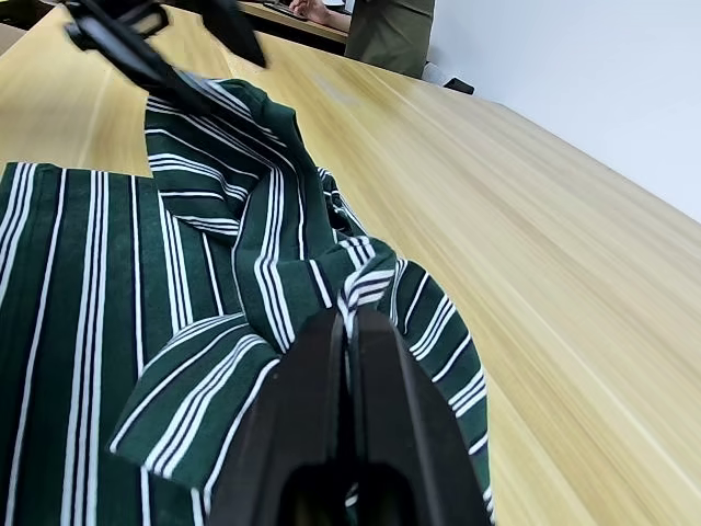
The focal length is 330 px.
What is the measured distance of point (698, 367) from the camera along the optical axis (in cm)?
26.7

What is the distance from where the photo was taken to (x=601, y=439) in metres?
0.188

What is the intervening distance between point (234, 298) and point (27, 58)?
1.260 feet

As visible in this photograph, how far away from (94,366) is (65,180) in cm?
13.6

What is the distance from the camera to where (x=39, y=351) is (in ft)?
0.428

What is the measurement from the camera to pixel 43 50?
1.121ft

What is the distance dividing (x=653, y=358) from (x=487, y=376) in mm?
166

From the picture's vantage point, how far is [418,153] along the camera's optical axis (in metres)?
0.452

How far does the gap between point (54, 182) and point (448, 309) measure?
9.63 inches

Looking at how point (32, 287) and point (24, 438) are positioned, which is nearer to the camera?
point (24, 438)

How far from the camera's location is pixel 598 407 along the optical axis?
0.206 meters

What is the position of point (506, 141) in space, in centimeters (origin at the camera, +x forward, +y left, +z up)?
(63.4, -29.8, 27.0)

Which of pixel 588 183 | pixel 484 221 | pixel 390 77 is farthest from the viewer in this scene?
pixel 390 77

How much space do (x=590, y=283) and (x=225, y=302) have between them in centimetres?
33.4

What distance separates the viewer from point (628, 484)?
0.171m

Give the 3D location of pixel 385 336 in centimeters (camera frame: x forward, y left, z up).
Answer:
(7.8, -0.8, -1.2)

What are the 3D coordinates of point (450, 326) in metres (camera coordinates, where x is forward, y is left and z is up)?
(0.180, -0.055, -0.023)

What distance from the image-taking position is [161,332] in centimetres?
14.8

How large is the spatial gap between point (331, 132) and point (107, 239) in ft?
1.026

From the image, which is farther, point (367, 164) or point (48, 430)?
point (367, 164)

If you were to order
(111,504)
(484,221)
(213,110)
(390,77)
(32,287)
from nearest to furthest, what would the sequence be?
(111,504)
(32,287)
(213,110)
(484,221)
(390,77)

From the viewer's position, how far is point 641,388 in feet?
0.752

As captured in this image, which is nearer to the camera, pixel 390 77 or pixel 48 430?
pixel 48 430
